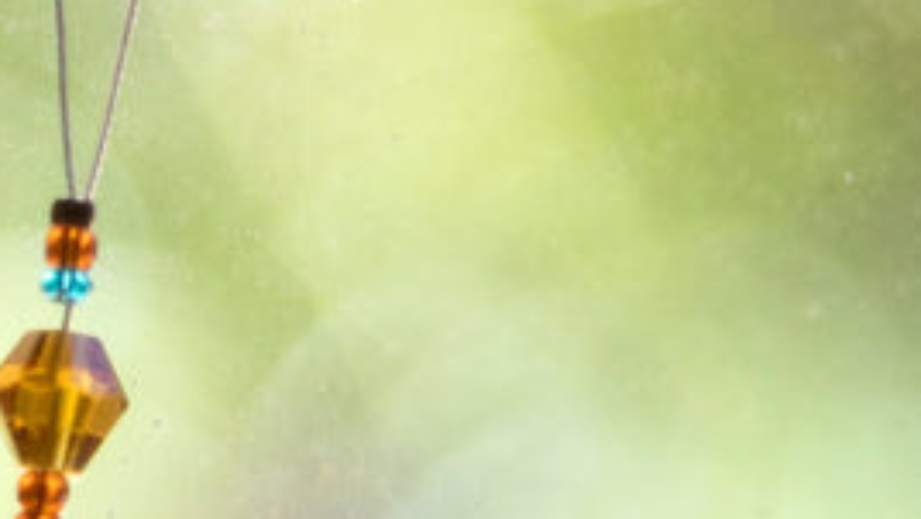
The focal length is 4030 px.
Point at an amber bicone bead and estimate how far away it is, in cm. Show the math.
Position in the image: (56, 400)
Edge pixels: (56, 331), (60, 472)
Size in pixels = √((60 - 56)² + (472 - 331)²) = 141 px
Actual size ≈ 1.2 cm
Depth = focal length · actual size / size in pixels = 4030 · 1.2 / 141 = 34.3 cm
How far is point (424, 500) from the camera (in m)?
0.35
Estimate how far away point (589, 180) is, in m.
0.36
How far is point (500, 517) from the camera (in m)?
0.35
